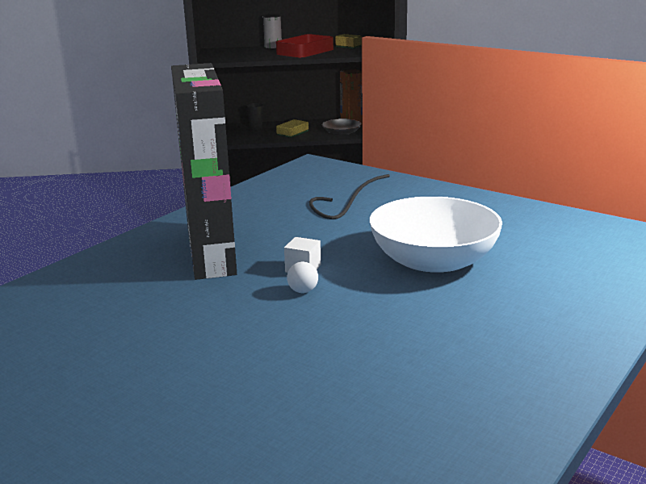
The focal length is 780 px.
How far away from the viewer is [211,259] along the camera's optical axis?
1113 millimetres

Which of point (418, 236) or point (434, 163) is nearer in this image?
point (418, 236)

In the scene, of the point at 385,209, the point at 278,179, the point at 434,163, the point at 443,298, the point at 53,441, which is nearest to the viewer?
the point at 53,441

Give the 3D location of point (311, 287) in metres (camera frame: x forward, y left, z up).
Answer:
(1.060, 0.016, -0.062)

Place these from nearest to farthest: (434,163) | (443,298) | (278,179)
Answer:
1. (443,298)
2. (278,179)
3. (434,163)

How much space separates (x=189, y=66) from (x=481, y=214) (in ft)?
1.618

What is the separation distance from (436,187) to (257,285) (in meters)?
0.486

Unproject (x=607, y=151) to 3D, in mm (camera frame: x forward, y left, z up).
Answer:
(1499, -546, 174)

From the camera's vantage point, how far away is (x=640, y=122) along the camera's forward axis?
144.4 cm

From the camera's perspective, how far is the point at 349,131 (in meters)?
2.909

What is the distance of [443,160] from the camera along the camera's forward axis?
1724 millimetres

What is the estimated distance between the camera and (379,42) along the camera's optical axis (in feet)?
5.630

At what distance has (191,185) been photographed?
1.064 m

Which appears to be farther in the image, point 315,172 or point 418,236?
point 315,172

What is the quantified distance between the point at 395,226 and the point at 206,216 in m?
0.298

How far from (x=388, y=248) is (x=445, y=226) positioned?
0.522ft

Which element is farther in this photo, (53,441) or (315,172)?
(315,172)

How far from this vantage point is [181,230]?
1290 millimetres

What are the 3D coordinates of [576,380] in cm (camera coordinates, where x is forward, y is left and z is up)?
(87.0, -28.2, -15.4)

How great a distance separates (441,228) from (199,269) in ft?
1.245

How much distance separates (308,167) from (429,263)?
0.557 m

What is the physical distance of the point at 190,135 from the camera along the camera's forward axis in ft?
3.400

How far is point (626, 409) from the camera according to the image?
1.667 m
